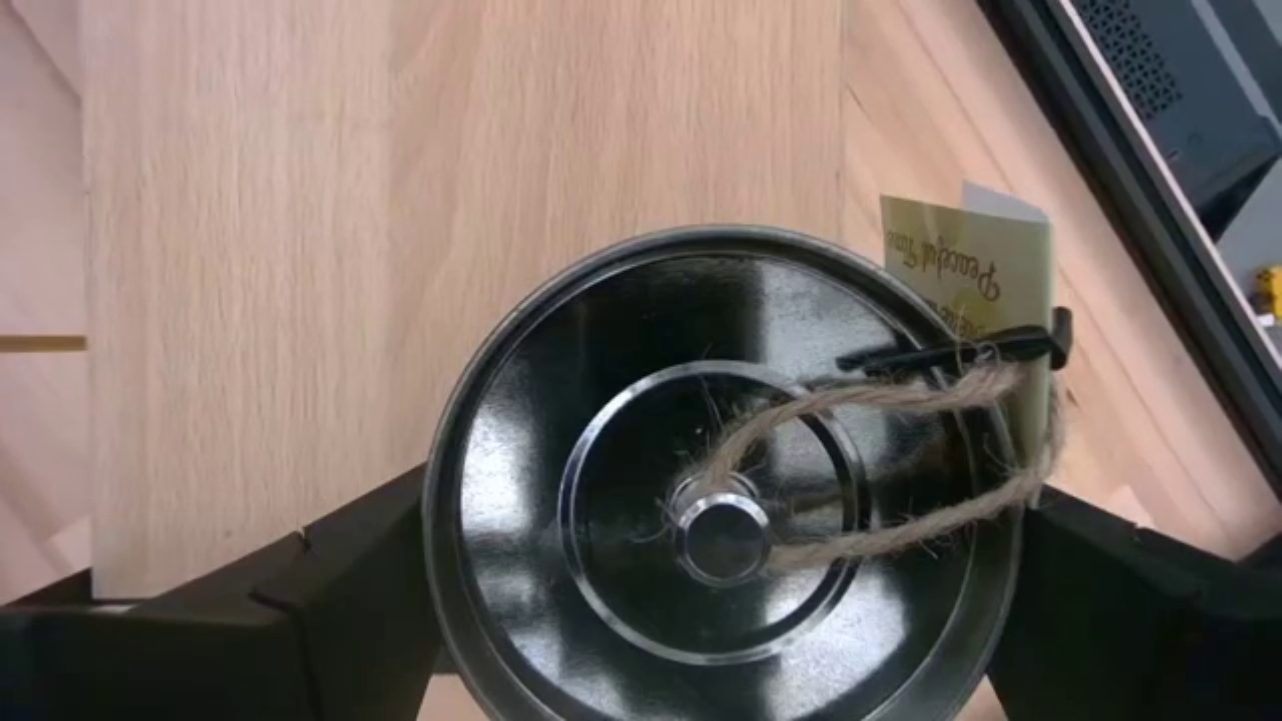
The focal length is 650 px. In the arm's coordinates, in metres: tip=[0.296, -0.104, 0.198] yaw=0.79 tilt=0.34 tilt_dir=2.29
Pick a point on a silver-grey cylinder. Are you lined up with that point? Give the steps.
Silver-grey cylinder: pixel (724, 543)
Where the gripper would land: (698, 475)
Offset right in the image ≈ -0.001 m
Offset up in the image ≈ -0.004 m
Image right, in the arm's axes = (cos(yaw), sin(yaw)) = (cos(0.79), sin(0.79)) = (0.704, 0.710)
Image up, in the arm's axes = (-sin(yaw), cos(yaw)) = (-0.710, 0.704)
Move = offset right · image right + offset up · image up = -0.001 · (0.704, 0.710) + (-0.004) · (-0.710, 0.704) = (0.002, -0.004) m
Target = tip + move = (0.296, -0.104) + (0.002, -0.004) = (0.298, -0.108) m
Distance to move = √(0.002² + (-0.004)²) = 0.004 m
Lined up (within 0.02 m)? 0.004 < 0.02, so yes
